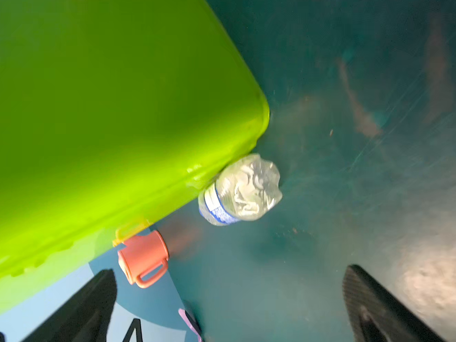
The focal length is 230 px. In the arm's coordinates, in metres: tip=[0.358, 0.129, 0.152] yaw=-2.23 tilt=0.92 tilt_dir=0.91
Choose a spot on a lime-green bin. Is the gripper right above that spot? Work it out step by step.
Lime-green bin: at (109, 99)
Spot straight below the gripper: (369, 166)
Gap right in the image ~ -0.111 m
Gap up in the image ~ 0.047 m
Image right, in the arm's axes = (cos(yaw), sin(yaw)) = (cos(-2.23), sin(-2.23)) = (-0.612, -0.790)
Image up, in the arm's axes = (-sin(yaw), cos(yaw)) = (0.790, -0.612)
Move = gap right * image right + gap up * image up = -0.111 * (-0.612, -0.790) + 0.047 * (0.790, -0.612) = (0.105, 0.059) m
Goal = tip + move = (0.358, 0.129) + (0.105, 0.059) = (0.463, 0.188) m
Distance to move = sqrt(0.105**2 + 0.059**2) = 0.120 m
Lined up (within 0.02 m)? 0.120 >= 0.02, so no
